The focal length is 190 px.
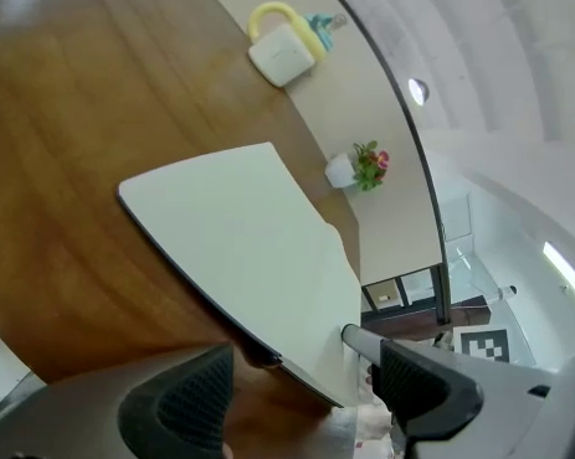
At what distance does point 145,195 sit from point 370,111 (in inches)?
20.99

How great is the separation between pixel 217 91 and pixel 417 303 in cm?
115.4

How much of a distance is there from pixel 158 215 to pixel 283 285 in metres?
0.106

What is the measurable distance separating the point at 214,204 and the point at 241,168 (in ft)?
0.197

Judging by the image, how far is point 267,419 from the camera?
8.7cm

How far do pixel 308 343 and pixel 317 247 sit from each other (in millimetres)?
120

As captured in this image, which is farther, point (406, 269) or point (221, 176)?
point (406, 269)

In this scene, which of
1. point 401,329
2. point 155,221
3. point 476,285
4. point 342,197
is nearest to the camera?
point 155,221

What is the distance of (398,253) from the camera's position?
605 millimetres

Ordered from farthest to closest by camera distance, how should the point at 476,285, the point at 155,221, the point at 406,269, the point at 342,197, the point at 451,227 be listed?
the point at 451,227
the point at 476,285
the point at 406,269
the point at 342,197
the point at 155,221

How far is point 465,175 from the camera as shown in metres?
2.068

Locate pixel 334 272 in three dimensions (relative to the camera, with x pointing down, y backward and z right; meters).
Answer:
(0.058, -0.243, 0.064)

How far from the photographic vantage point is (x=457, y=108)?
8.689 ft

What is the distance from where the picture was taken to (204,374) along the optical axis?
0.054 metres

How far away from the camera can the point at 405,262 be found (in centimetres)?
61.3

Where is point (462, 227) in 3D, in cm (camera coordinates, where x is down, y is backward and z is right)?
(-13.2, -263.7, 323.9)

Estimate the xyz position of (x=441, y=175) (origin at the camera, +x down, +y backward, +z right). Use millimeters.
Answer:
(-976, -2476, 2498)

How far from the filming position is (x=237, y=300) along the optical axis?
11.2cm

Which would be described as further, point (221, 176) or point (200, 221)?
point (221, 176)

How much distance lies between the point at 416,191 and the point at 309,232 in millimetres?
457

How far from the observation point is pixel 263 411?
0.293 ft

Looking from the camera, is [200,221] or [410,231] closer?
[200,221]

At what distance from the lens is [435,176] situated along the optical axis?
2.578 metres
